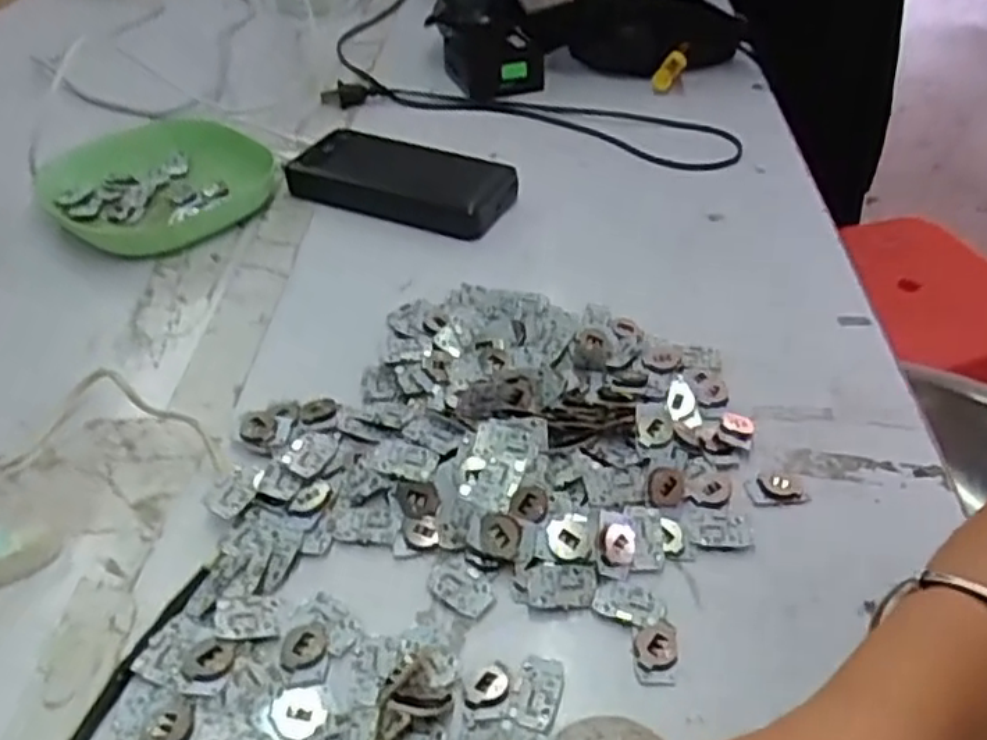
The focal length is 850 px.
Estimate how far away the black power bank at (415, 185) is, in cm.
61.1
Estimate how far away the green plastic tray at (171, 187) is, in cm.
60.1
